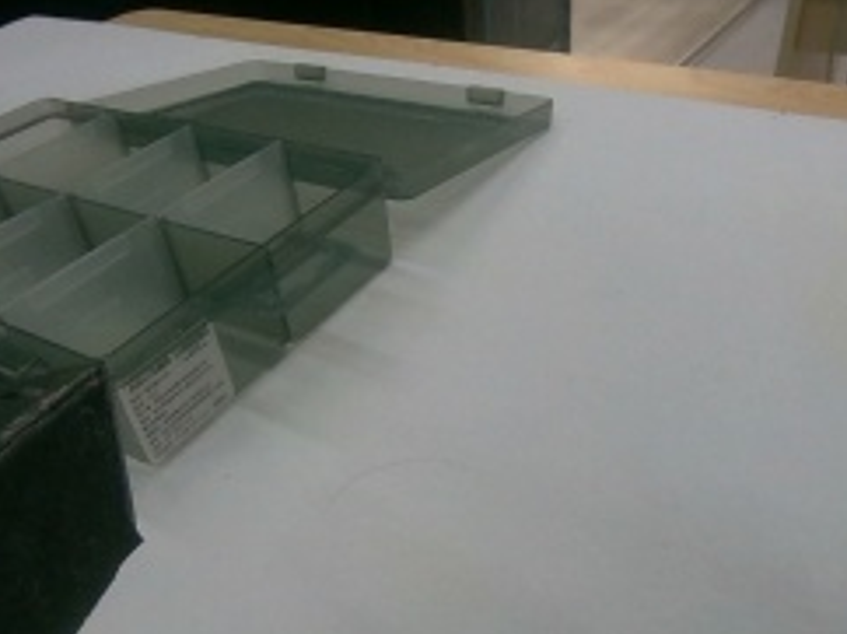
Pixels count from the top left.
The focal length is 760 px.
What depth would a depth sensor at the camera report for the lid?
I'd say 39.2 centimeters.
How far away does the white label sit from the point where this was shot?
Approximately 22.0 centimeters.
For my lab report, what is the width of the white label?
Best guess: 3.4 centimeters.
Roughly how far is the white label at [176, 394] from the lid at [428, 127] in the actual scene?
About 23.2 centimeters, straight-line.
